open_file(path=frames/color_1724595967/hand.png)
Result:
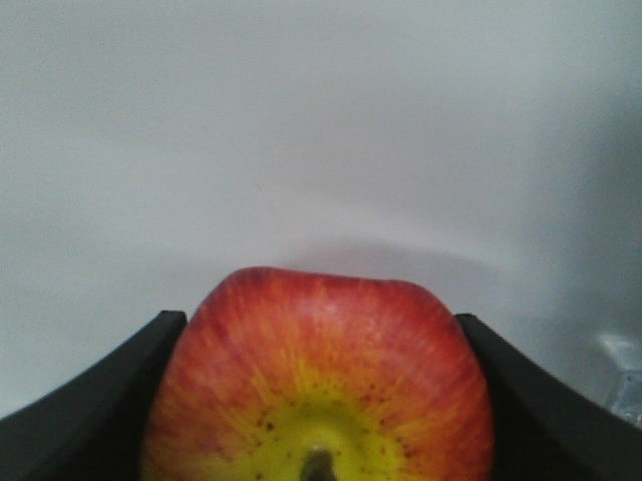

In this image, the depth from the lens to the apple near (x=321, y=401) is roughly 3.5 inches.
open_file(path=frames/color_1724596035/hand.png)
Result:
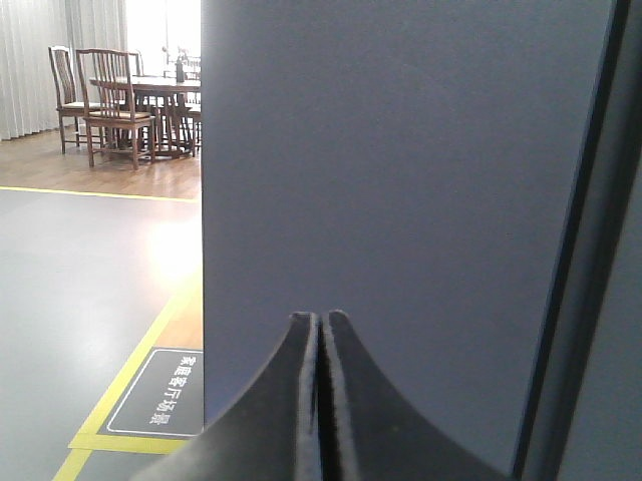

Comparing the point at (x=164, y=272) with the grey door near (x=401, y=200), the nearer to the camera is the grey door near (x=401, y=200).
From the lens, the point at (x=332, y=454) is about 3.0 inches away.
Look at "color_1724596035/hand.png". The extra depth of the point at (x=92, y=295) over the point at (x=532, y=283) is 65.0 inches.
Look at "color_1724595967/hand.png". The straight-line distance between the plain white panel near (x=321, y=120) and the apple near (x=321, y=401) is 3.1 inches.
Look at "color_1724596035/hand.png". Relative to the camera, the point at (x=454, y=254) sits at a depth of 20.9 inches.
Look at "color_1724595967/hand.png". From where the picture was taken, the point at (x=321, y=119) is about 5.4 inches away.
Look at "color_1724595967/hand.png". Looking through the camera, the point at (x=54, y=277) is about 6.1 inches away.
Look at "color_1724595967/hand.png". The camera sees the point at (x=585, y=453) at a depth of 2.6 inches.
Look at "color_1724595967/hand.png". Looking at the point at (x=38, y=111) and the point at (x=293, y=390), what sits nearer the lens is the point at (x=293, y=390).
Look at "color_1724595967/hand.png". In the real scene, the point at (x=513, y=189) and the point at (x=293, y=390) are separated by 3.4 inches, point to point.
